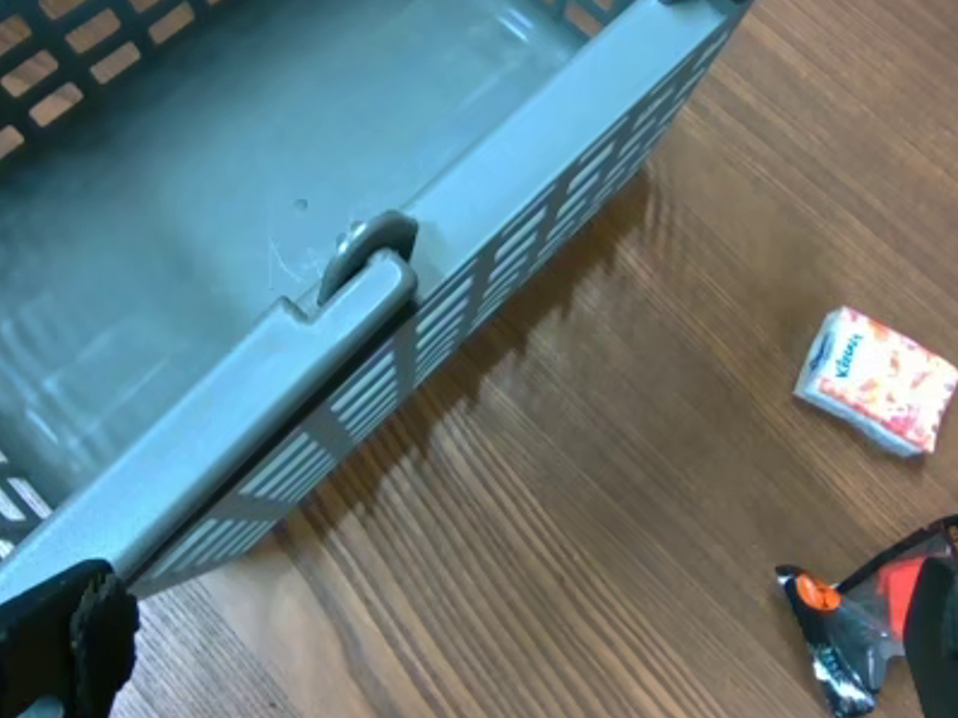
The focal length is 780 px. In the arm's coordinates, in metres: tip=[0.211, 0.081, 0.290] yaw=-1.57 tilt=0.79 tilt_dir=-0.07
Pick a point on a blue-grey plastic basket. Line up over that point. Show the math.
Blue-grey plastic basket: pixel (190, 140)
Where the gripper would land: (468, 595)
Offset right in the picture ≈ -0.156 m
Offset up in the picture ≈ 0.227 m
Picture right, in the arm's axes = (cos(yaw), sin(yaw)) = (cos(-1.57), sin(-1.57)) = (0.001, -1.000)
Picture up, in the arm's axes = (-sin(yaw), cos(yaw)) = (1.000, 0.001)
Move = offset right × picture right + offset up × picture up = -0.156 × (0.001, -1.000) + 0.227 × (1.000, 0.001) = (0.227, 0.156) m
Target = tip + move = (0.211, 0.081) + (0.227, 0.156) = (0.438, 0.237) m
Length of the move = √(0.227² + 0.156²) = 0.275 m
Lined up before moving (within 0.02 m)? 0.275 ≥ 0.02, so no
